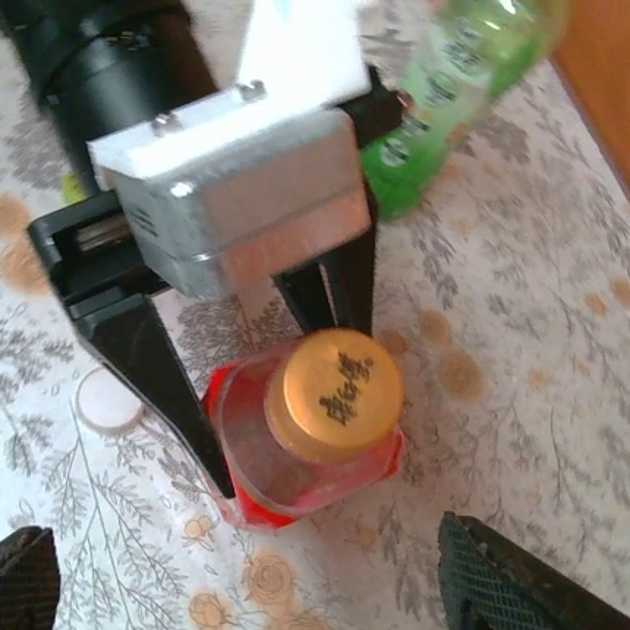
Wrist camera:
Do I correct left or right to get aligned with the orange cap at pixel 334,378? Right, I think.
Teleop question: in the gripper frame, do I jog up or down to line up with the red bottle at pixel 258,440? Move down.
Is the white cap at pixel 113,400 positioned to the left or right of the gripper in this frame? Left, as far as I can tell.
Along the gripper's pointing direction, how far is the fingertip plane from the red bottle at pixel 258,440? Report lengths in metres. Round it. About 0.07 m.
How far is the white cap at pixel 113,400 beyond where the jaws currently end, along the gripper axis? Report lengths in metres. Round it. Around 0.22 m to go.
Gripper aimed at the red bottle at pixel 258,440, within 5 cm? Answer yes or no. Yes.
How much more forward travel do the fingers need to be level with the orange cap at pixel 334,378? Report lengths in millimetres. That'd be 42 mm.
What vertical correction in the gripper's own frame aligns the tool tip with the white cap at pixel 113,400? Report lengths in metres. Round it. It's 0.10 m down in the gripper's frame.
